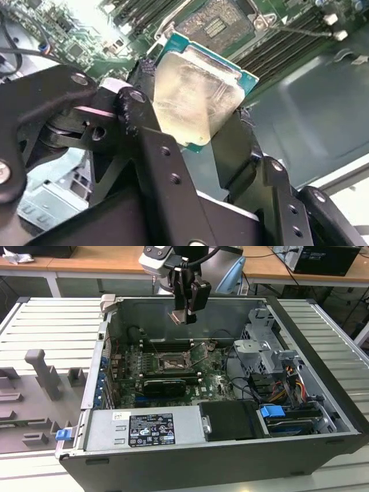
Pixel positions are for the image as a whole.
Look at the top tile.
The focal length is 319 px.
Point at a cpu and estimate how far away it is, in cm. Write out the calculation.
Pixel: (199, 98)
Endpoints: (154, 73), (229, 116)
Apparent size = √((229 - 154)² + (116 - 73)²) = 86 px
Real size ≈ 4.1 cm
Distance = focal length · real size / apparent size = 319 · 4.1 / 86 = 15.2 cm
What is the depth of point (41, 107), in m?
0.08
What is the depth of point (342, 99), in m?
0.27
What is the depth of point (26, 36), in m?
0.33
